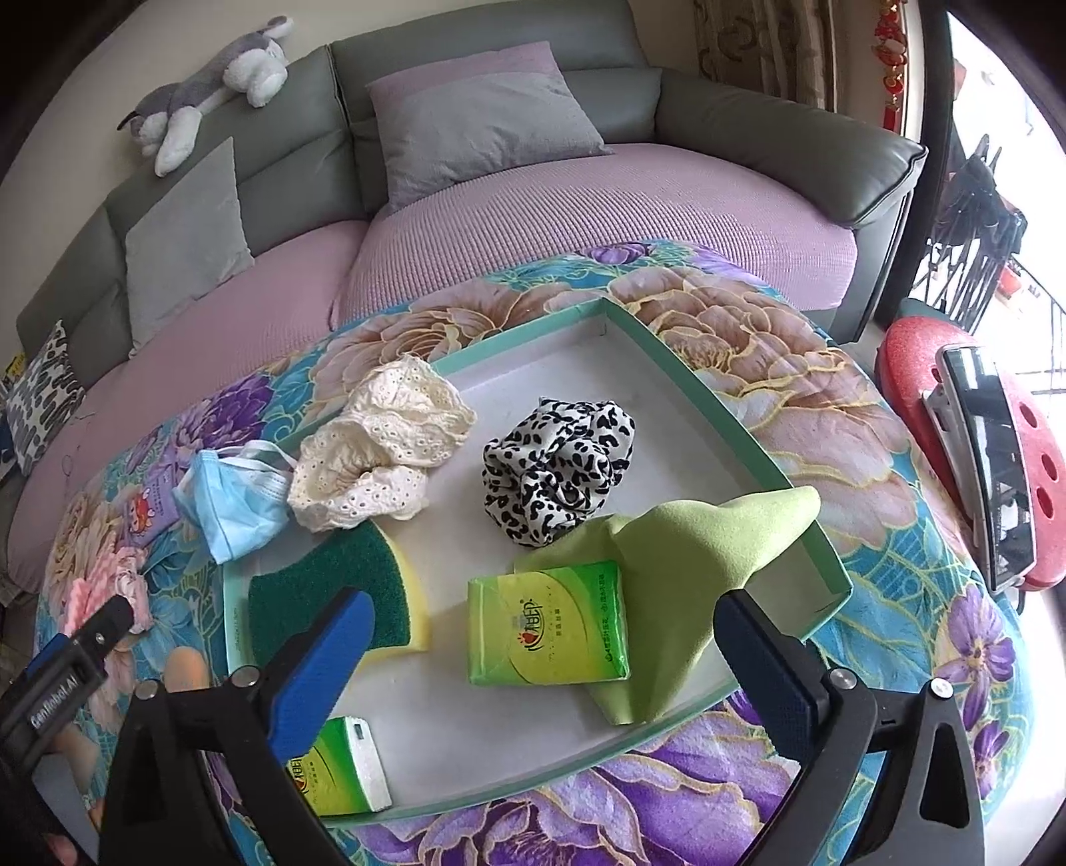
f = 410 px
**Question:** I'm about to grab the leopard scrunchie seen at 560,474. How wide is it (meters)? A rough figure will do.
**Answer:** 0.05 m

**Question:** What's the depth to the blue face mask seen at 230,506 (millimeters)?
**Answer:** 181 mm

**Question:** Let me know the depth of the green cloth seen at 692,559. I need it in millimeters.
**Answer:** 134 mm

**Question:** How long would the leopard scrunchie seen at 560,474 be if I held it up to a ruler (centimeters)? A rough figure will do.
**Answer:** 8 cm

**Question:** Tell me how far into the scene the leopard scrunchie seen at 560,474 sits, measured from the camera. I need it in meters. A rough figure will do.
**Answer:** 0.19 m

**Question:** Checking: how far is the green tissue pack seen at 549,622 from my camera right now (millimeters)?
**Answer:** 149 mm

